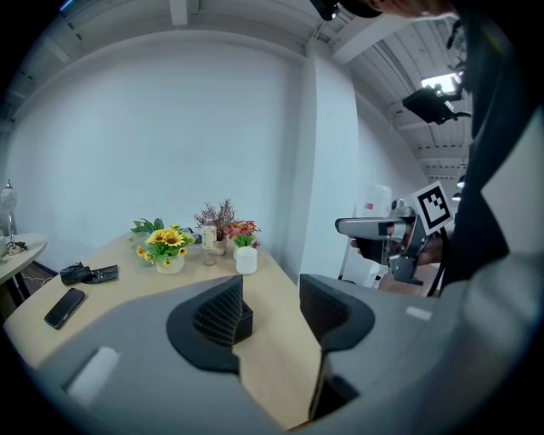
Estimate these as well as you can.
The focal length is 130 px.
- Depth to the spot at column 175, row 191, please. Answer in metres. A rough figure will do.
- 0.81 metres
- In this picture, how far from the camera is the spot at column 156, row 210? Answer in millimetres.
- 773 millimetres
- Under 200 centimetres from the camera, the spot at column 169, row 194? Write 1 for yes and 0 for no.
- 1
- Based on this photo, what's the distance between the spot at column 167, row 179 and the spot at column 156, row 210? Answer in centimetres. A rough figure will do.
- 24 centimetres
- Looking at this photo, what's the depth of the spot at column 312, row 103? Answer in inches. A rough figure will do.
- 34 inches
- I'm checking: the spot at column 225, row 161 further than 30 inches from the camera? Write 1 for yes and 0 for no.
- 1
